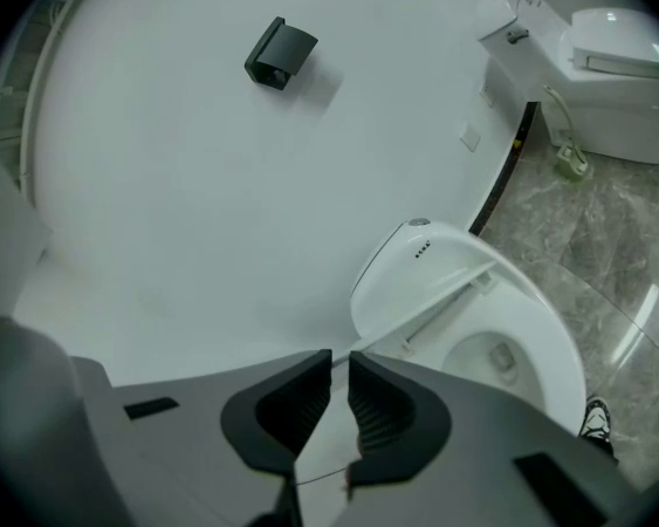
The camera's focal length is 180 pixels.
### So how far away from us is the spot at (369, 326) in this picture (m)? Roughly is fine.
Roughly 0.47 meters.

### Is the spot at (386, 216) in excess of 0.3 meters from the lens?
Yep.

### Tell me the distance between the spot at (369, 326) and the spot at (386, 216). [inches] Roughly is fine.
Roughly 16 inches.

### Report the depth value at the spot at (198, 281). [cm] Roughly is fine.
Roughly 65 centimeters.

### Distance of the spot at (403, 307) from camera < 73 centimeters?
Yep.

